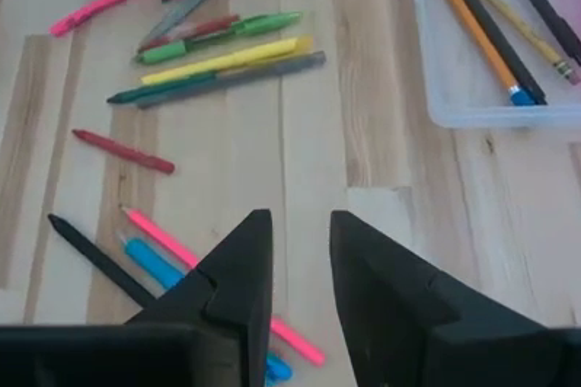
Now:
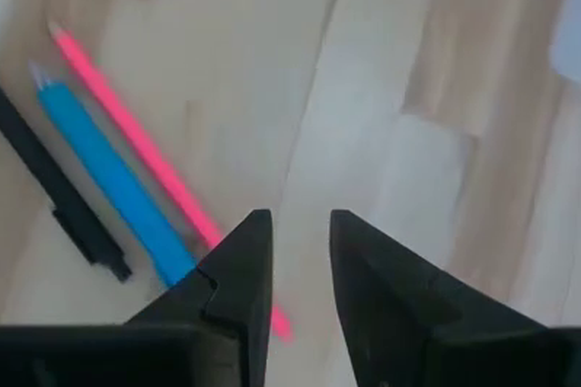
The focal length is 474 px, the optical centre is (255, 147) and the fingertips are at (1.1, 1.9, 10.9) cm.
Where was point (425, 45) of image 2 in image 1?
[349, 145]
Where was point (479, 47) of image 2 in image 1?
[384, 132]
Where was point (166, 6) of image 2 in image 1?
[186, 177]
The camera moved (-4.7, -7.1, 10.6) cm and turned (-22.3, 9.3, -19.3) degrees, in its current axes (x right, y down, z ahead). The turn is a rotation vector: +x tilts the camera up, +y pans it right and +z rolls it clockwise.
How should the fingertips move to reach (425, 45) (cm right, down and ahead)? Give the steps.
Same point in image 1: (349, 145)
Lens distortion: small
Corrected for the turn = (349, 145) rotated by (22.3, -9.3, 19.3) degrees = (302, -23)
Disparity in x = 302 - 425 = -123 px
Pixels from centre = 302 - 255 = 47 px
Depth = (focal length * move right - pixels from centre * move ahead) / disparity = (474 * (-4.7) - 47 * 10.6) / (-123) = (-2227.8 - 498.2) / (-123) = -2726 / (-123) = 22.2 cm
Right of the camera = (x - centre x) * depth / focal length = (425 - 255) * 22.2 / 474 = 8.0 cm
Down from the camera = (y - centre y) * depth / focal length = (45 - 147) * 22.2 / 474 = -4.8 cm
From the fingertips = (right, down, depth) - fingertips = (8.0, -4.8, 22.2) - (1.1, 1.9, 10.9) = (6.9, -6.7, 11.3) cm
Between the fingers? no
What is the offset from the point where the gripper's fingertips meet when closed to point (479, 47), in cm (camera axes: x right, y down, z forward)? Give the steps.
Same point in image 1: (384, 132)
Lens distortion: small
Corrected for the turn = (384, 132) rotated by (22.3, -9.3, 19.3) degrees = (341, -23)
Disparity in x = 341 - 479 = -138 px
Pixels from centre = 341 - 255 = 86 px
Depth = (focal length * move right - pixels from centre * move ahead) / disparity = (474 * (-4.7) - 86 * 10.6) / (-138) = (-2227.8 - 911.6) / (-138) = -3139.4 / (-138) = 22.7 cm
Right of the camera ~ 10.9 cm
Down from the camera ~ -4.9 cm
From the fingertips = (right, down, depth) - fingertips = (10.9, -4.9, 22.7) - (1.1, 1.9, 10.9) = (9.8, -6.8, 11.8) cm
Between the fingers? no
